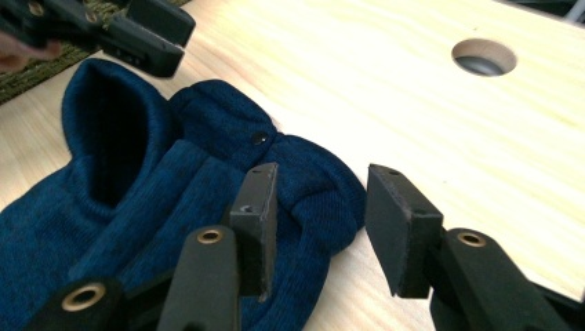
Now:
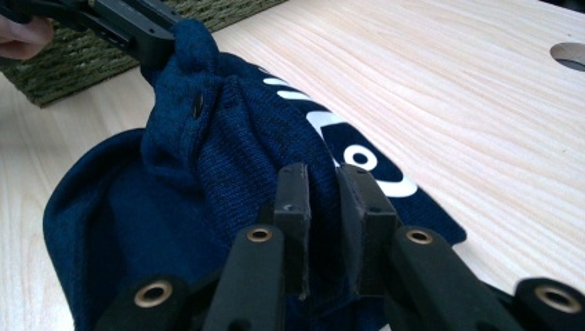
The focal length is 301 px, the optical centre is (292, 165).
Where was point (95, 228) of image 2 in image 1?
out of view
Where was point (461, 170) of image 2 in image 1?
hidden
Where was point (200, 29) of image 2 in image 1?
moved
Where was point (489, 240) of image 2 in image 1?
[345, 308]
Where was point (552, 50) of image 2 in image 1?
[455, 49]
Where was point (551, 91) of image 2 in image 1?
[445, 104]
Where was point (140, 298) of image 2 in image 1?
on the gripper
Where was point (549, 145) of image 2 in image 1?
[432, 175]
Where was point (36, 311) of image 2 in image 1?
out of view
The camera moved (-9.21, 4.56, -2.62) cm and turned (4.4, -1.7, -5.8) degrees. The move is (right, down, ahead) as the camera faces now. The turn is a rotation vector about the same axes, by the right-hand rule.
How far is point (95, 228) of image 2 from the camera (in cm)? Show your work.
Match in image 1: out of view, so can't triangulate
Estimated depth ~ 18.9 cm
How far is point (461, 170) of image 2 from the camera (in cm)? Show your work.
Match in image 1: hidden, so can't triangulate
Estimated depth ~ 20.8 cm
